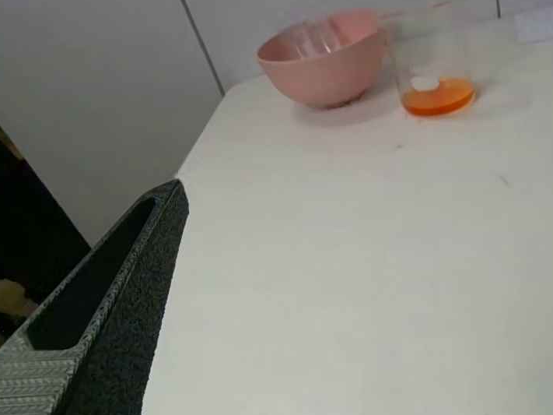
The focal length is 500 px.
How far does point (471, 225) sit from point (462, 75), in centimeters? Round it. Don't use digits.
Eighteen centimetres.
Find the depth of point (471, 225). (in centimeters) Round it. Don't use digits.
Thirty-three centimetres.
Give me the range from the camera to point (71, 157). (in centimeters) Round it. Don't use digits.
Ninety-one centimetres.
